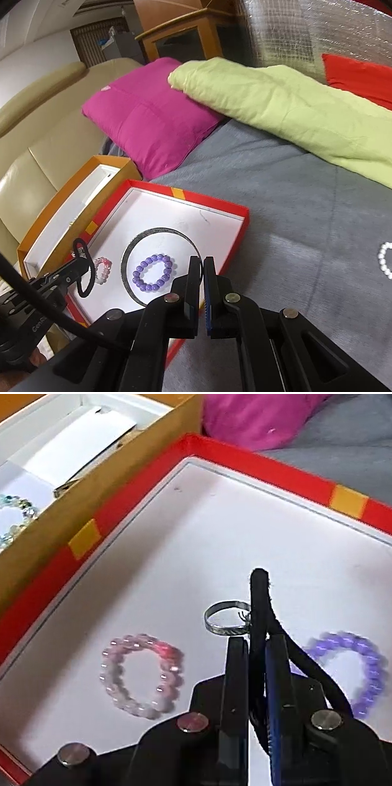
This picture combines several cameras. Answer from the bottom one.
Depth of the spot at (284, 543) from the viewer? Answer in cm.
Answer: 26.2 cm
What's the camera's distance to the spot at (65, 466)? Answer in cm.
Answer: 30.1 cm
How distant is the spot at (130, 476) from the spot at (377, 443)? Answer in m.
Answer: 0.276 m
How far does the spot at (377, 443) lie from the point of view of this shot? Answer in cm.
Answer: 36.1 cm
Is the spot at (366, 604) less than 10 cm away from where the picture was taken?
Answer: no
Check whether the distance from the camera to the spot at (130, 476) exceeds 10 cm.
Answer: yes
